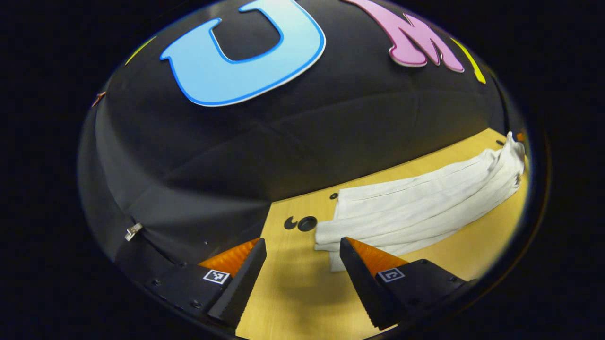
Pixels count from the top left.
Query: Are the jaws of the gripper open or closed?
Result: Open
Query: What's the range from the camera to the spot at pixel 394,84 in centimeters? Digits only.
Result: 21.1
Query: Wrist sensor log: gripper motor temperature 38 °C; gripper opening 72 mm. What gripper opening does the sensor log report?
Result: The sensor log reports a gripper opening of 72 mm.
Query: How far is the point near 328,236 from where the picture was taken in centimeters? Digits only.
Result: 29.3
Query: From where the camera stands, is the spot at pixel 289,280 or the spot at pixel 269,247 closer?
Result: spot at pixel 289,280
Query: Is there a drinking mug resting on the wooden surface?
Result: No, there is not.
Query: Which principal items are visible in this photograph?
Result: White cloth, wooden surface, black fabric backdrop, colourful letters, gripper jaws
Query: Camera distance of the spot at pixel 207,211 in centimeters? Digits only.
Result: 41.5
